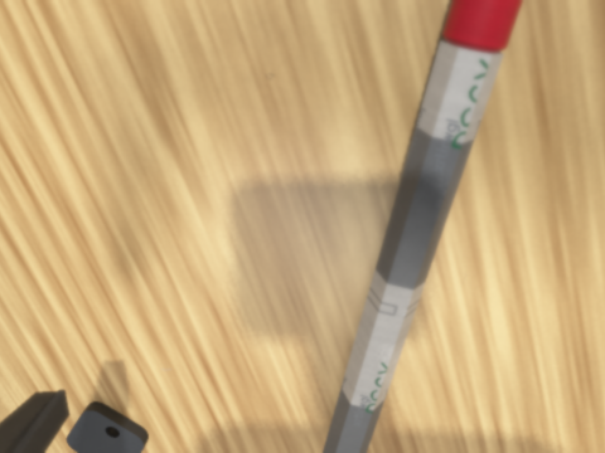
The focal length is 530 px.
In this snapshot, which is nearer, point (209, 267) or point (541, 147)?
point (541, 147)

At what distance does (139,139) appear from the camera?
0.103 metres

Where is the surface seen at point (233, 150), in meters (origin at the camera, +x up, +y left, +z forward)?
(0.015, 0.013, 0.101)

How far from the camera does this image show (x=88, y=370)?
134 millimetres

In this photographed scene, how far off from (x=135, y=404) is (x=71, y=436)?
0.072 feet

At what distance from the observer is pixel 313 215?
10.5 cm

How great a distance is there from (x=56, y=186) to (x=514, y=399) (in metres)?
0.108

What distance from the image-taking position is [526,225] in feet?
0.323

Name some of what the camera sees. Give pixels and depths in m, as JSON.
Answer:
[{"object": "pencil", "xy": [421, 209], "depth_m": 0.091}]

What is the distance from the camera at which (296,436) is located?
5.18 inches

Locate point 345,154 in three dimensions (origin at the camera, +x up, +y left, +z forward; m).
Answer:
(0.013, -0.008, 0.098)

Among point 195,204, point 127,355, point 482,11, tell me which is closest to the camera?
point 482,11

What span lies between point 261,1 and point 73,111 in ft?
0.142

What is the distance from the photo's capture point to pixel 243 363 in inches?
4.89

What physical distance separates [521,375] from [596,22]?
0.230 feet

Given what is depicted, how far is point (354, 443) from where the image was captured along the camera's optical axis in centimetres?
11.7

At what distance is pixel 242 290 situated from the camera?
11.5 centimetres
